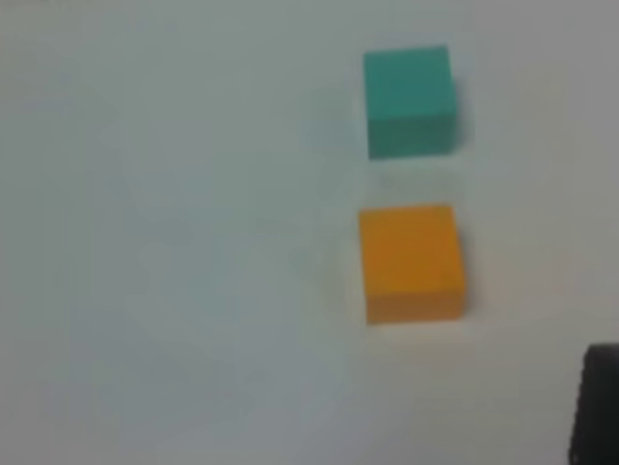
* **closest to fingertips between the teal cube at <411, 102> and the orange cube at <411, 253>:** the orange cube
